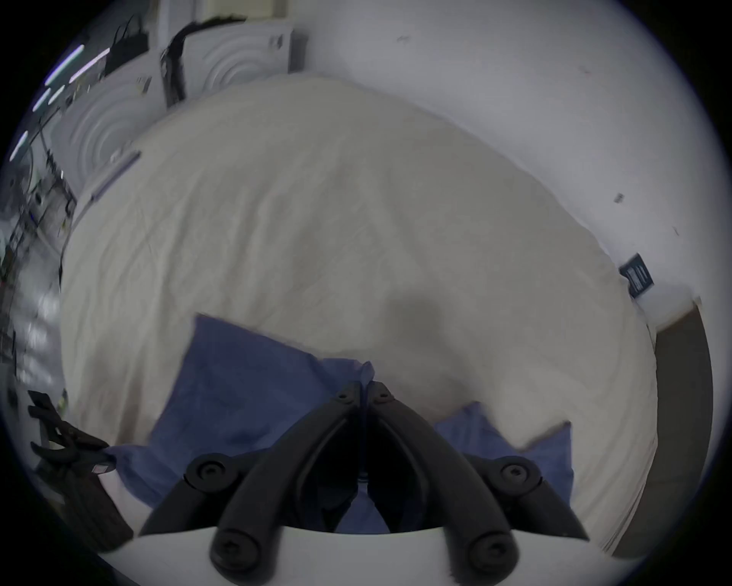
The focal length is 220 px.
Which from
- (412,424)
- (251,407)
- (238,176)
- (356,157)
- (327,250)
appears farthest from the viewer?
(356,157)

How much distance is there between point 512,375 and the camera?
16.6 centimetres

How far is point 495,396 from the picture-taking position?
0.156 meters

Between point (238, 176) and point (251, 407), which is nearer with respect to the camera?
point (251, 407)

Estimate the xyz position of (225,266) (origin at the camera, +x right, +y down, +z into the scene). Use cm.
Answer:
(-12.9, -2.5, 17.1)

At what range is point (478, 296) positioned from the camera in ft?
0.647

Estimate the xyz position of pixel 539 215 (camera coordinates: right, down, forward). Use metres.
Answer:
(0.337, -0.151, 0.314)

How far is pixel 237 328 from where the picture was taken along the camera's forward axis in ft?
0.493

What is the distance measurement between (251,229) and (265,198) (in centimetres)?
4.8

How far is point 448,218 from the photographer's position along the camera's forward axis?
0.790 feet

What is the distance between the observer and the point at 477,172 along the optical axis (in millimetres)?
330

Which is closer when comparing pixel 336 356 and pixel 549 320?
pixel 336 356

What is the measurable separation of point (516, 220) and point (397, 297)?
0.260 meters

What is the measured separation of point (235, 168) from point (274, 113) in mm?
252

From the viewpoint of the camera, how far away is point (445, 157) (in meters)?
0.330

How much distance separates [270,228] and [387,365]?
0.166 metres

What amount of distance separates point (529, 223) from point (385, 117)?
386 millimetres

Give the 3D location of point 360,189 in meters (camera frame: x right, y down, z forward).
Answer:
(-0.006, -0.123, 0.238)

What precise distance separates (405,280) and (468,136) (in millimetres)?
558

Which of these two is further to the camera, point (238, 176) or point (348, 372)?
point (238, 176)

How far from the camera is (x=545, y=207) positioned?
1.125ft

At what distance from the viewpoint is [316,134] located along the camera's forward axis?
296mm

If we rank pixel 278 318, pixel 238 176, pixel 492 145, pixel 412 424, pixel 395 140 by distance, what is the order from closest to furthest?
pixel 412 424 < pixel 278 318 < pixel 238 176 < pixel 395 140 < pixel 492 145
